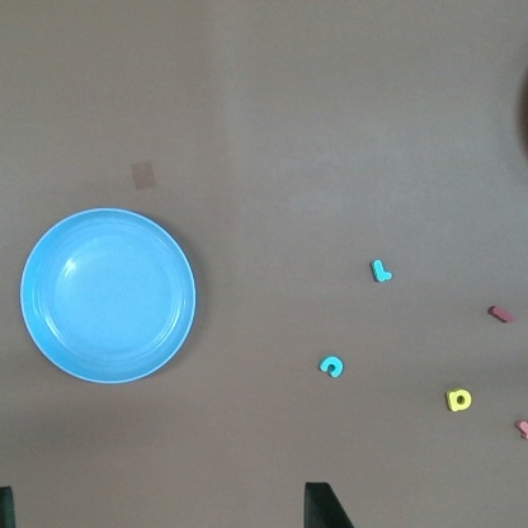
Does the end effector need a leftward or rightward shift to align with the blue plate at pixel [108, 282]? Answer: Aligning the TCP with the blue plate at pixel [108, 282] requires a shift to the left.
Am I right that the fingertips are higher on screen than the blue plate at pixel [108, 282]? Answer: No.
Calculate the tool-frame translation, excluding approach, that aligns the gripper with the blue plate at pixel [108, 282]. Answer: To line the gripper up with the blue plate at pixel [108, 282] in its own frame, it should move 3.5 in left and 2.3 in up.
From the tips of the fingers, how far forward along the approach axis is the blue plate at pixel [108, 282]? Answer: In the pointing direction, the distance still to close between the jaws and the blue plate at pixel [108, 282] is 16.2 in.
